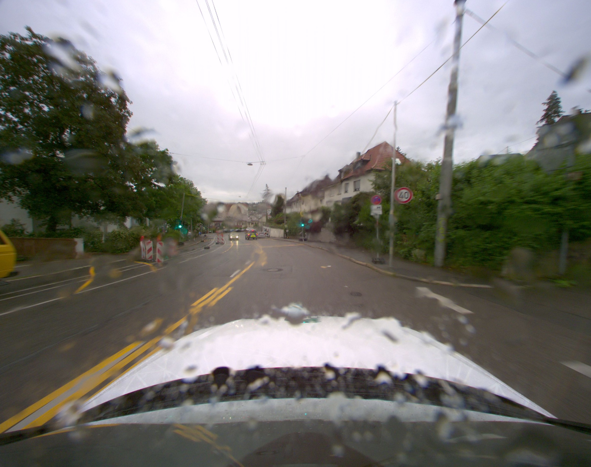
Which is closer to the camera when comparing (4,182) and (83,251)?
(83,251)

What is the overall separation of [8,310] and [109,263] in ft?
26.9

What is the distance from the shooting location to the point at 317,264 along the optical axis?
33.5ft

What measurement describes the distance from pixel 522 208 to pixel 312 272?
6208 millimetres

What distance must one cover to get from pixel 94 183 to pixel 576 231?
87.8ft

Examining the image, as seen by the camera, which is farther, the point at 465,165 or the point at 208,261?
the point at 208,261

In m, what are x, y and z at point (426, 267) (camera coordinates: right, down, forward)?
(4.58, 1.26, 8.00)

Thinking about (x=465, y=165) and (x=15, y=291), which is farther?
(x=465, y=165)

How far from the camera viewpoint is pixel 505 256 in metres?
6.06

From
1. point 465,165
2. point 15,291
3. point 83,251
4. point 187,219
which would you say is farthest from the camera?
point 187,219

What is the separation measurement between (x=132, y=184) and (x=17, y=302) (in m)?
20.8

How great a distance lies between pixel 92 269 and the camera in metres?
10.0

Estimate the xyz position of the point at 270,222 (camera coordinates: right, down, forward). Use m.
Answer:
(-8.76, -3.03, 67.71)

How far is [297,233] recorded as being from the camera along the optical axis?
37.2 meters

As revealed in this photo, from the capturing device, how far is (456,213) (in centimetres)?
745

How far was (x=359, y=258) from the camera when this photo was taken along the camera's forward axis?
10.8 meters

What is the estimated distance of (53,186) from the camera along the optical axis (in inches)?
630

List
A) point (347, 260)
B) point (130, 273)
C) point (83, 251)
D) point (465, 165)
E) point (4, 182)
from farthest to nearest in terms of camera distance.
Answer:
point (4, 182) → point (83, 251) → point (347, 260) → point (130, 273) → point (465, 165)

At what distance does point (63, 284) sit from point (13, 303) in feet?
7.16

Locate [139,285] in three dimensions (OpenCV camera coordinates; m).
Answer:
(-4.85, 1.60, 6.71)

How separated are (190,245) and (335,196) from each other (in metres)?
21.9

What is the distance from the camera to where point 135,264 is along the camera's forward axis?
11.2 meters

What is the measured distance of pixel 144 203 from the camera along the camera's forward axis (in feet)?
68.8
